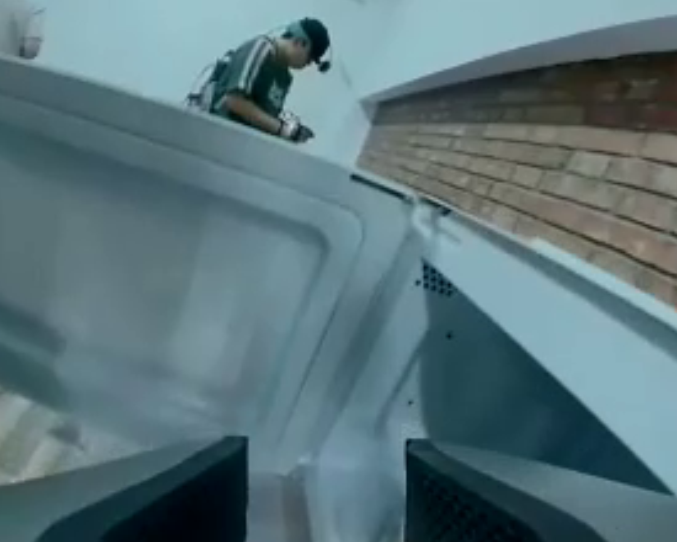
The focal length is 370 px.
Question: Work out how far the surface at (112,368) is from the camera's viewpoint. Roughly is fine. Reply in plain English.
Answer: That's 0.24 m.

Question: Work out how far the surface at (296,250) is from the camera's viewpoint. Roughly is fine. Reply in plain English.
Answer: That's 0.21 m.

Question: Work out how far the surface at (582,215) is from the camera's viewpoint. Roughly is fine. Reply in plain English.
Answer: That's 0.67 m.

Question: Work out how far the surface at (99,333) is from the camera's viewpoint. Roughly is fine. Reply in plain English.
Answer: That's 0.23 m.

Question: Work out how far the surface at (668,240) is from the camera's viewpoint. Roughly is fine. Reply in plain English.
Answer: That's 0.48 m.

Question: Work out how far the surface at (385,99) is from the camera's viewpoint. Roughly is fine. Reply in plain English.
Answer: That's 2.16 m.

